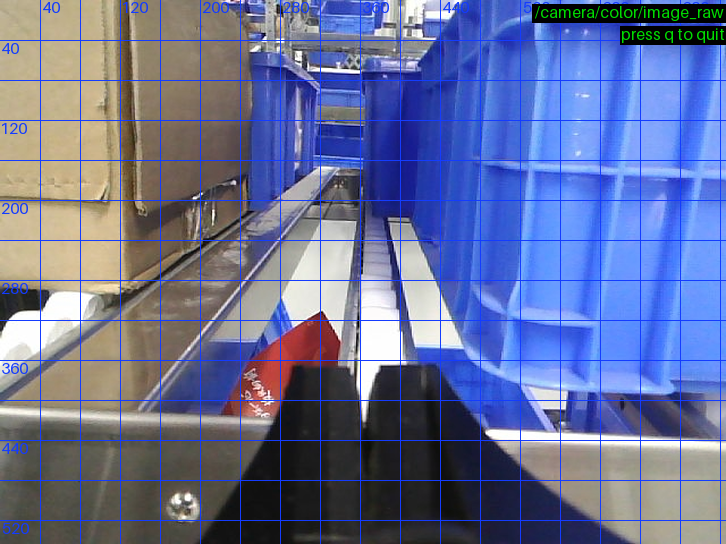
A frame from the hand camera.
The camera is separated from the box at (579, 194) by 20.4cm.
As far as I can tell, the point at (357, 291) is 37.3cm from the camera.
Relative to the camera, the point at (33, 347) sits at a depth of 26.2cm.
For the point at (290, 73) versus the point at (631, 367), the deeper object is the point at (290, 73).
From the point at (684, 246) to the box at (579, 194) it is 4.0cm.
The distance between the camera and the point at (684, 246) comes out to 19.8cm.
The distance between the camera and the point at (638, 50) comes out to 18.6cm.
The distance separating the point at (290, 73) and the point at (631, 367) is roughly 54.4cm.
